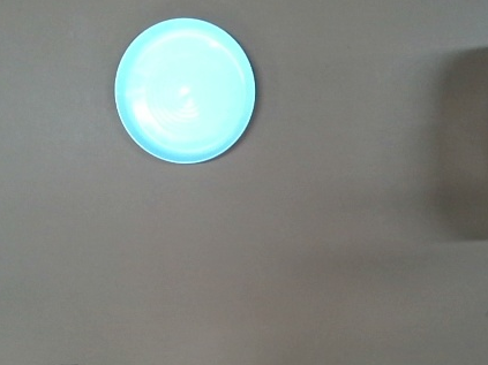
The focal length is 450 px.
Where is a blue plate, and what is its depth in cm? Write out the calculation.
Position in the image: (187, 89)
Endpoints: (185, 17), (185, 164)
Size in pixels = 164 - 17 = 147 px
Actual size ~ 18.7 cm
Distance from the camera = focal length * actual size / size in pixels = 450 * 18.7 / 147 = 57.2 cm
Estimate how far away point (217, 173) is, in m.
0.621
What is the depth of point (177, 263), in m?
0.645
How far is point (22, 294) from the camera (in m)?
0.662
